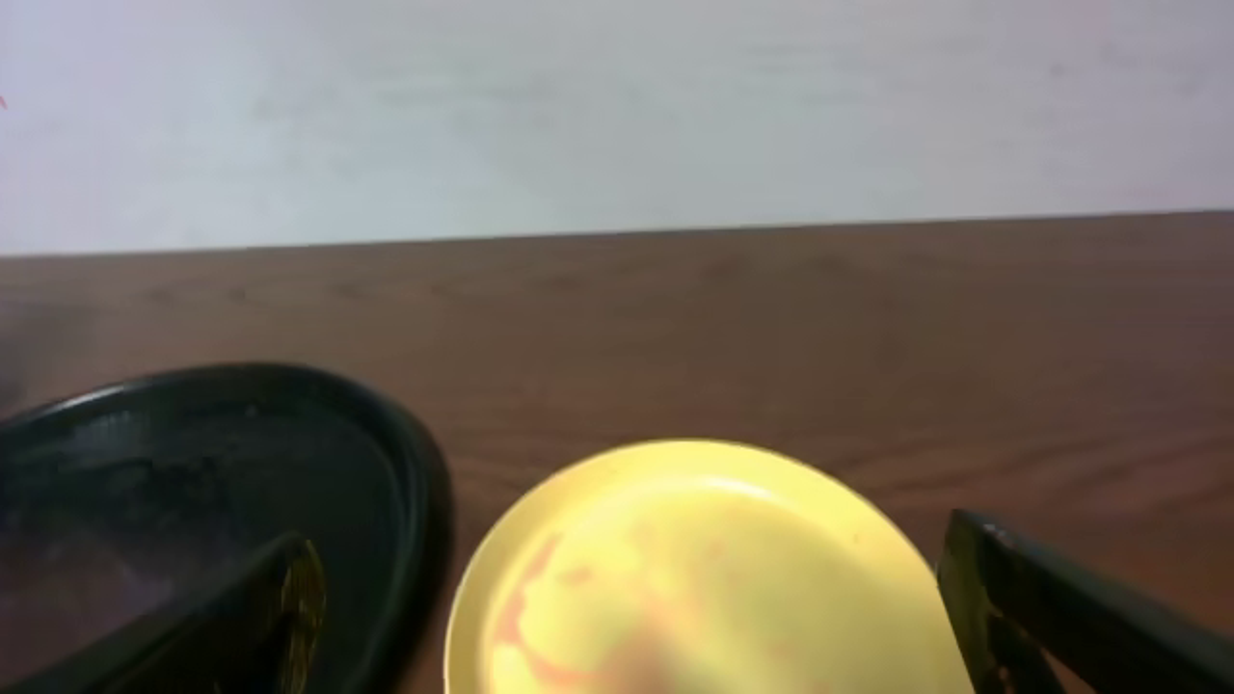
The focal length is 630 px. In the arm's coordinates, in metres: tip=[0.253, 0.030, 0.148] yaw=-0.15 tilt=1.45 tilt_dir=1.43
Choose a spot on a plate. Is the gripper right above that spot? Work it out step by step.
Plate: at (673, 646)
Spot straight below the gripper: below the image
Offset right in the image ≈ 0.012 m
Offset up in the image ≈ 0.084 m
Image right, in the arm's axes = (cos(yaw), sin(yaw)) = (cos(-0.15), sin(-0.15)) = (0.989, -0.149)
Image up, in the arm's axes = (-sin(yaw), cos(yaw)) = (0.149, 0.989)
Move = offset right × image right + offset up × image up = 0.012 × (0.989, -0.149) + 0.084 × (0.149, 0.989) = (0.024, 0.081) m
Goal = tip + move = (0.253, 0.030) + (0.024, 0.081) = (0.277, 0.111) m
Distance to move = √(0.024² + 0.081²) = 0.084 m
Lined up (within 0.02 m)? 0.084 ≥ 0.02, so no
